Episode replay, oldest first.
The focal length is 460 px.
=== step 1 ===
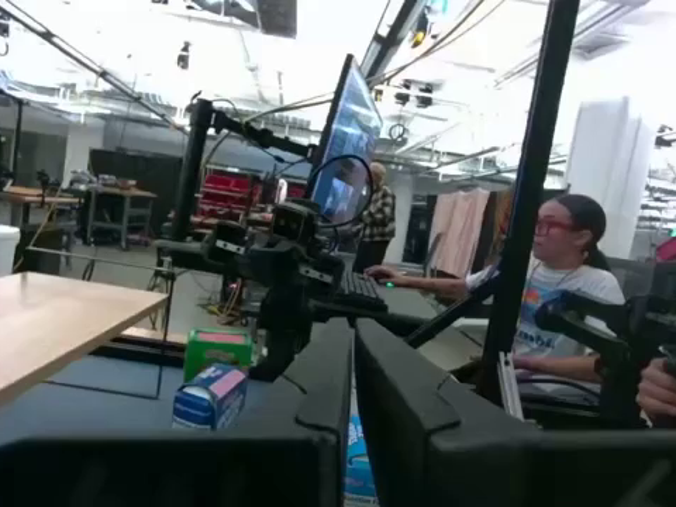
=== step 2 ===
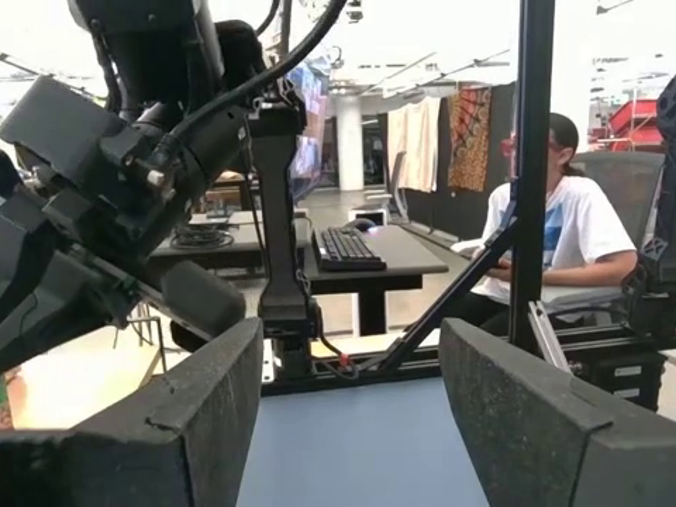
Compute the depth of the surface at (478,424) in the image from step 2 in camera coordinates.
It's about 0.09m away.

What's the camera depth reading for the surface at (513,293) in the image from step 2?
Roughly 0.73m.

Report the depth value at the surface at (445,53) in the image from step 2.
4.52m from the camera.

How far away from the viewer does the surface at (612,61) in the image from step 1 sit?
4.02m.

